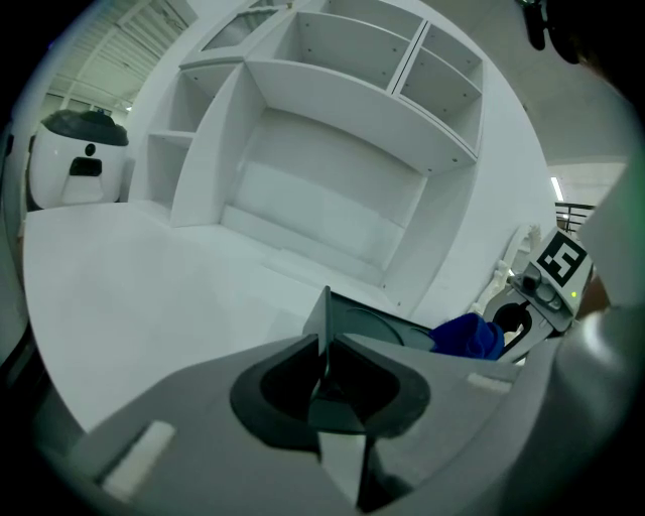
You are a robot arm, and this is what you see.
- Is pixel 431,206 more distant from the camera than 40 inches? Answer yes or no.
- No.
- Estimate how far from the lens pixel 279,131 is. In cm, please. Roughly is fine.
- 46 centimetres.
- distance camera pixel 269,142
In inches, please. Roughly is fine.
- 19 inches.
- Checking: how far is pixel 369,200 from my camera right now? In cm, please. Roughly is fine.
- 53 centimetres.
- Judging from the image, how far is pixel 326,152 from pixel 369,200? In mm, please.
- 239 millimetres.
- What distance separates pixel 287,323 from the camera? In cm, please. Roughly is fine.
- 22 centimetres.
